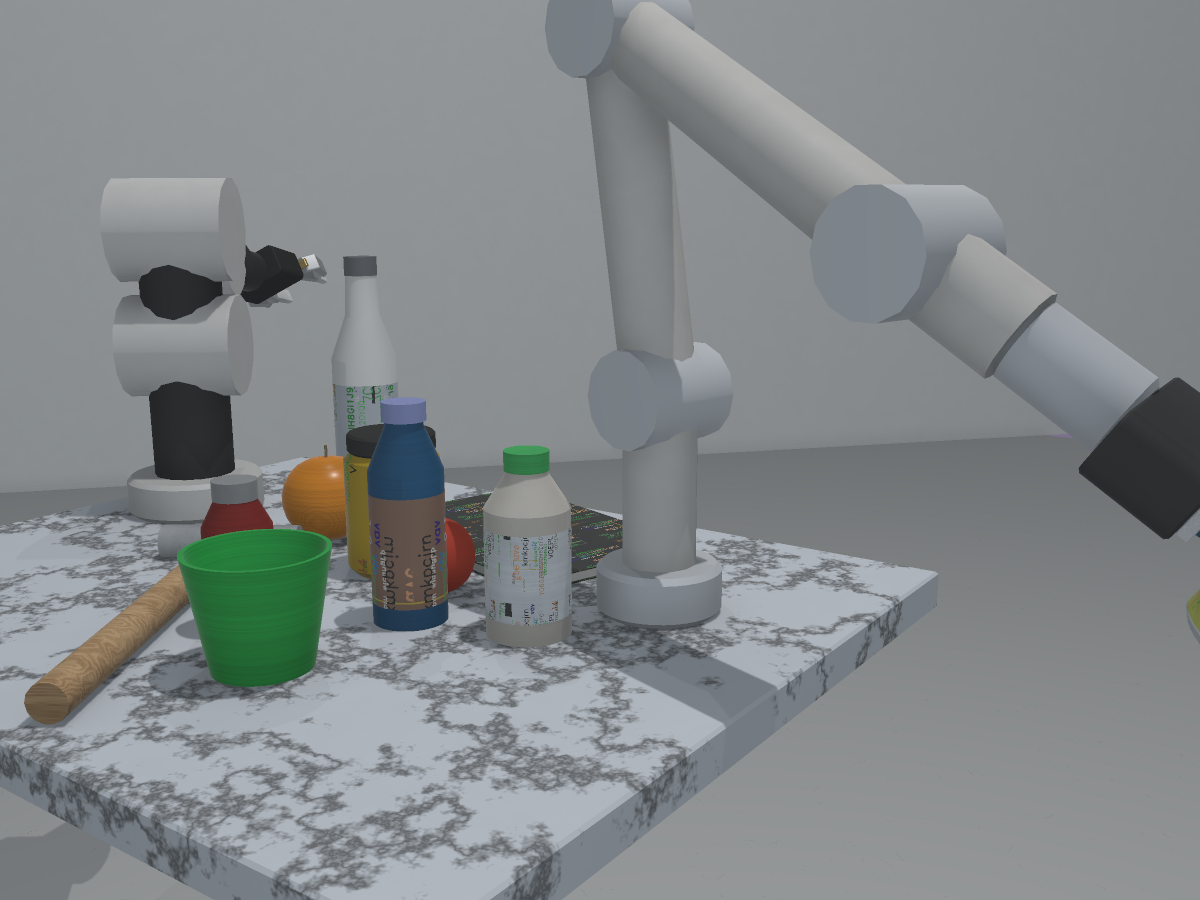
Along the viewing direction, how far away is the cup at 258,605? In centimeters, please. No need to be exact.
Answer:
69
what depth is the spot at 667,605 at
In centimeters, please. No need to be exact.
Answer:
79
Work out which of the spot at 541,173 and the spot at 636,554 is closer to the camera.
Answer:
spot at 636,554
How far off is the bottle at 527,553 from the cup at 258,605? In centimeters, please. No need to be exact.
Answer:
17
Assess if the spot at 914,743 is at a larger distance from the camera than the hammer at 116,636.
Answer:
Yes
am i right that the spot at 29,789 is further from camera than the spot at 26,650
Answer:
No
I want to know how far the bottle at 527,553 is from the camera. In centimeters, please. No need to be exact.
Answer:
76
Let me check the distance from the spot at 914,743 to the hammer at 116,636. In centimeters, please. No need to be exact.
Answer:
179
